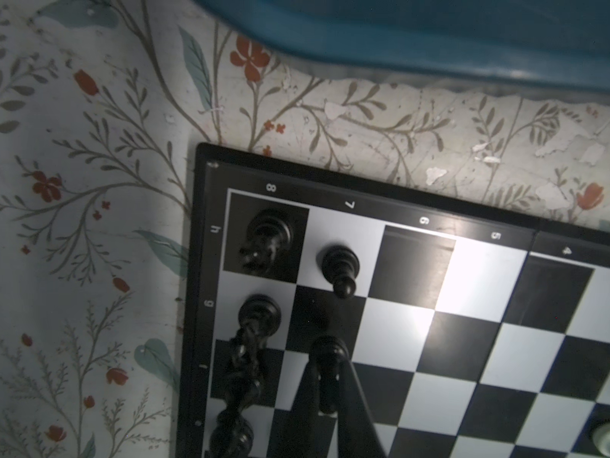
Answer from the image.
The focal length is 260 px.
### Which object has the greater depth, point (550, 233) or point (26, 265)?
point (26, 265)

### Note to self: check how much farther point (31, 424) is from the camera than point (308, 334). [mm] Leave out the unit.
44

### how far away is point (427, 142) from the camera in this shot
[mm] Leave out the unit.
110

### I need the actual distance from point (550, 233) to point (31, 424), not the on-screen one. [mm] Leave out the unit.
286

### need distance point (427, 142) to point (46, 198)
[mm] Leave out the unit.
173

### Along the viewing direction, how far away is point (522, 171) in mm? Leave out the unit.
110

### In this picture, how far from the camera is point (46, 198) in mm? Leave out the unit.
127

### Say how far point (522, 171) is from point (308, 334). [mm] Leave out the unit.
121

